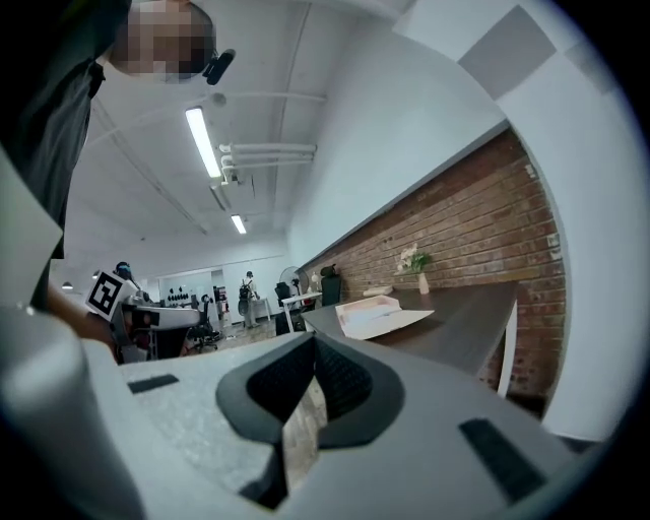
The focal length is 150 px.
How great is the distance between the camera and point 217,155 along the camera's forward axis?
169.7 centimetres

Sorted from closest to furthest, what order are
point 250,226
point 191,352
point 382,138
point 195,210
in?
point 382,138, point 191,352, point 195,210, point 250,226

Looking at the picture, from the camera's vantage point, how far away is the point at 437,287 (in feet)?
2.939

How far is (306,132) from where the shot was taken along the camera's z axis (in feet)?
6.341

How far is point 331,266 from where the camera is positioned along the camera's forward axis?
7.264 ft

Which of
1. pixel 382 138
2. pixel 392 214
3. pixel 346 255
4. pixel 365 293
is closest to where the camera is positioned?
pixel 382 138

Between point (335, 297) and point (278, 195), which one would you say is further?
point (278, 195)

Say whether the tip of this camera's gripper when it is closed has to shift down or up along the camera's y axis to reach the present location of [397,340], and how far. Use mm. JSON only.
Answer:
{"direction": "down", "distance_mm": 219}

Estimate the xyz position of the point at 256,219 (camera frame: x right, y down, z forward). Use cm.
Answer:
(-203.0, -130.3, 458.0)

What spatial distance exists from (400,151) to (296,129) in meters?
1.834

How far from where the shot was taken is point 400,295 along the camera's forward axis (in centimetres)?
106.3

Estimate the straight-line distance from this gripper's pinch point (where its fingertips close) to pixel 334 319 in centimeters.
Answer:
88.4

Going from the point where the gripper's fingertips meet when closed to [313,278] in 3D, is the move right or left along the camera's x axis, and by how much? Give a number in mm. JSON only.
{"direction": "left", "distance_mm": 129}

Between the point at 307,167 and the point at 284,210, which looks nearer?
the point at 307,167

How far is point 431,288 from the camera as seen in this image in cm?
93.0

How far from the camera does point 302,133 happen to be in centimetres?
194.6

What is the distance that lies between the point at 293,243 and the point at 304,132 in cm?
305.4

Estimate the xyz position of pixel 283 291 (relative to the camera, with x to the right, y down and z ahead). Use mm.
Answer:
(-1234, 1041, 5032)

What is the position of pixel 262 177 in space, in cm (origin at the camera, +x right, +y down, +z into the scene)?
(-120.4, -174.1, 285.5)

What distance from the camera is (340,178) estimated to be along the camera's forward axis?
1.541 metres

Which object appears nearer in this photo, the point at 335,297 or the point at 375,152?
the point at 375,152

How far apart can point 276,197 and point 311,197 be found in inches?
58.66

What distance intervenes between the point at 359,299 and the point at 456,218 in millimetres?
972

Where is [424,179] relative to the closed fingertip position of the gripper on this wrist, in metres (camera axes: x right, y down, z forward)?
(0.618, -0.537, 0.641)

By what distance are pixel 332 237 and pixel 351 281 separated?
0.647m

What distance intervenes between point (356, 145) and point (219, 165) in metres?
1.983

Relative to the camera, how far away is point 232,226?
4954mm
